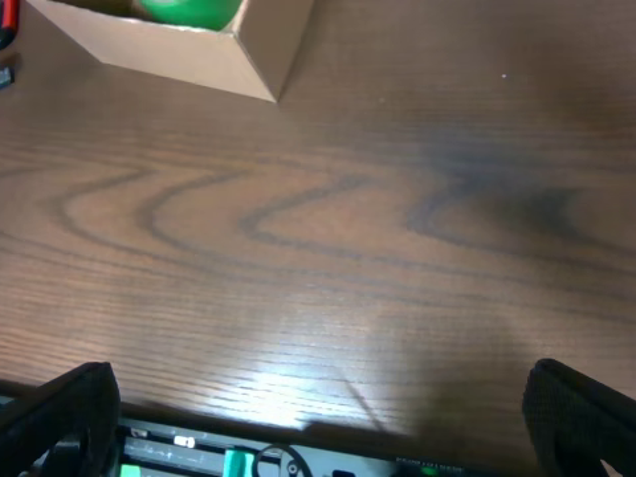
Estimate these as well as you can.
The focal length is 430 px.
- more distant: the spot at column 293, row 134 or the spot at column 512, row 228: the spot at column 293, row 134
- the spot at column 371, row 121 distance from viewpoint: 35.3 cm
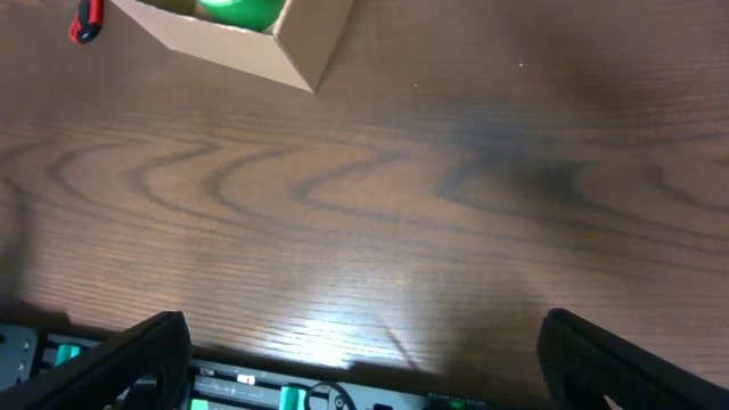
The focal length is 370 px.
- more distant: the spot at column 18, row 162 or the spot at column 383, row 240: the spot at column 18, row 162
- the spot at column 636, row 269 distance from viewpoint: 29.2 cm
